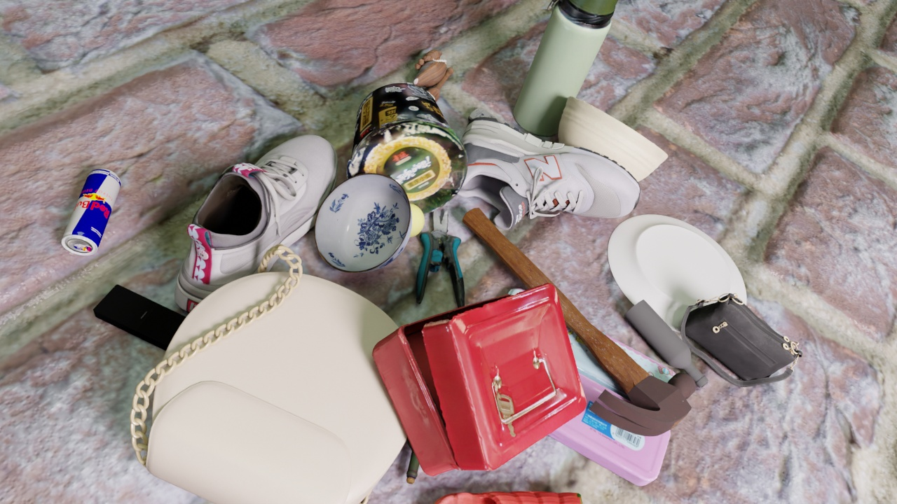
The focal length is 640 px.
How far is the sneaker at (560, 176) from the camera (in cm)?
79.7
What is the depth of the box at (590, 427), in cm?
67.7
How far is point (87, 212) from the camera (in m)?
0.642
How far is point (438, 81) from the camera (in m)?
0.893
